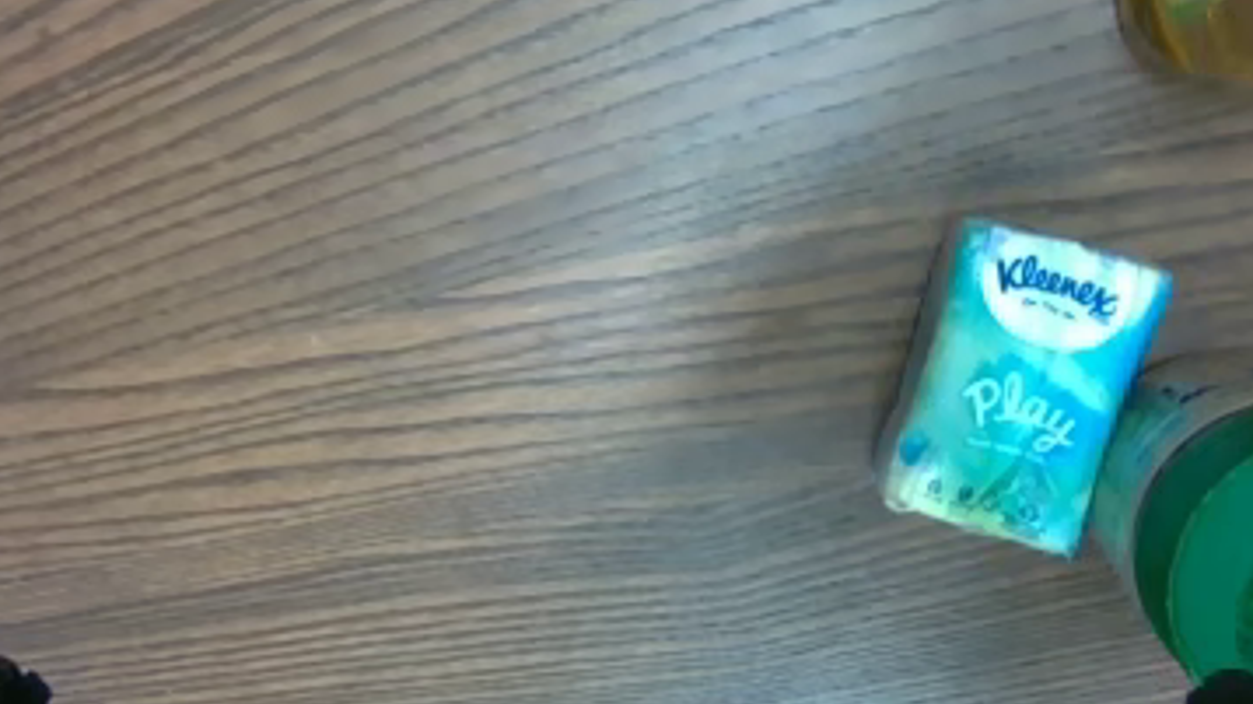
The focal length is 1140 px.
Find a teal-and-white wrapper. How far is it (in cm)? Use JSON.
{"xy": [1041, 313], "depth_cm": 26.5}
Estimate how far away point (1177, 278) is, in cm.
28.8
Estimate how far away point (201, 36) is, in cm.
32.4
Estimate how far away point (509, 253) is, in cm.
31.7
